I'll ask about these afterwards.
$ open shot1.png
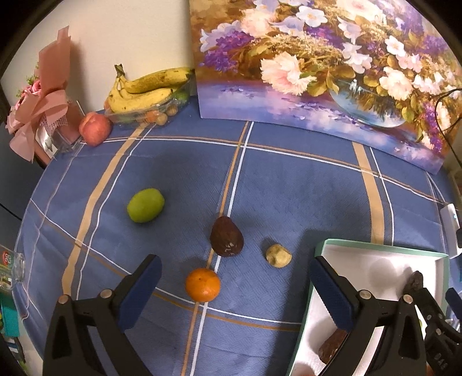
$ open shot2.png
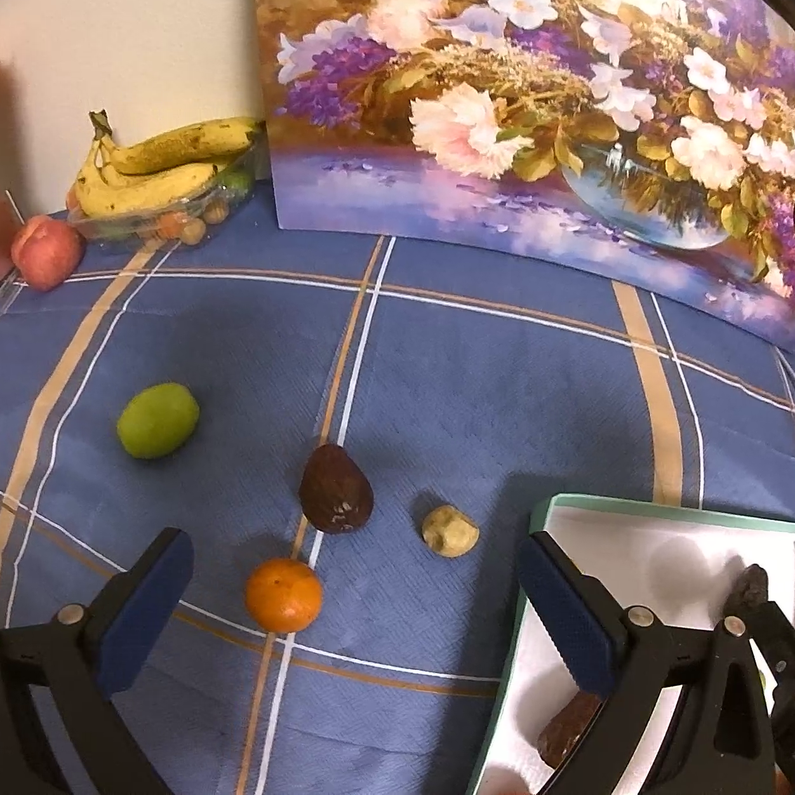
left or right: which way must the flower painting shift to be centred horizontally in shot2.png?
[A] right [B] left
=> B
